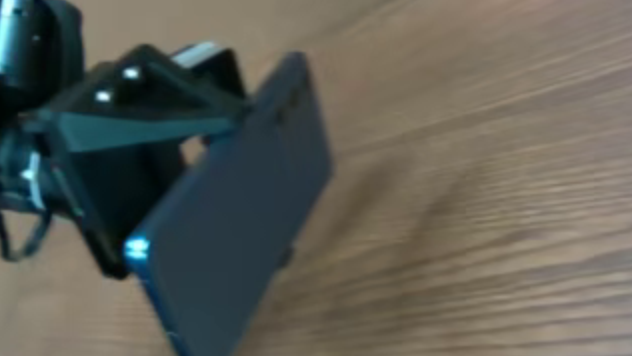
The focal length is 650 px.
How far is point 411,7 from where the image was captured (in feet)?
1.856

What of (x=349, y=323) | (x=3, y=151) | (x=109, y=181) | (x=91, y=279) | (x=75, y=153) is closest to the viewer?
(x=75, y=153)

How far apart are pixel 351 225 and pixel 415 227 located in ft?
0.198

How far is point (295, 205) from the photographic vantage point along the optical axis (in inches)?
12.67

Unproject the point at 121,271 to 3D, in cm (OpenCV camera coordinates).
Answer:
(-10.4, 5.0, 33.8)

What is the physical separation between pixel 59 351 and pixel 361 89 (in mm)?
468

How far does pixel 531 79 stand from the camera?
0.424 meters

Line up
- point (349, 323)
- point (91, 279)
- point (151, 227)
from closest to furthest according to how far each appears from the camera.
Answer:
point (151, 227) < point (349, 323) < point (91, 279)

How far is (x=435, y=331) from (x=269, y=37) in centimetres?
41.6

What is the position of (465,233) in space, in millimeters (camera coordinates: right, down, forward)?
(89, 33, 396)

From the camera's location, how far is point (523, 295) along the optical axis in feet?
1.138

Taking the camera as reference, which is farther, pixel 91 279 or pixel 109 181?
pixel 91 279

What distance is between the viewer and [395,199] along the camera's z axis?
0.456 m

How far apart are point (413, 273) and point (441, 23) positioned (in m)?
0.218

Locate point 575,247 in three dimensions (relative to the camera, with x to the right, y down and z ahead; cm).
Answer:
(13.2, 3.6, 34.1)

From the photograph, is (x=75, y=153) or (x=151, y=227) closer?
(x=151, y=227)

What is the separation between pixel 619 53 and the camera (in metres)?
0.387

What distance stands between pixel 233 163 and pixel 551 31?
262 mm

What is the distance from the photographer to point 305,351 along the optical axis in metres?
0.439

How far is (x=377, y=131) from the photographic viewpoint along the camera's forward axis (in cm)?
51.1

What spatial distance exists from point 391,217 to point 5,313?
704 millimetres

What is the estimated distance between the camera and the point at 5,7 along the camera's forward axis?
35.4 centimetres
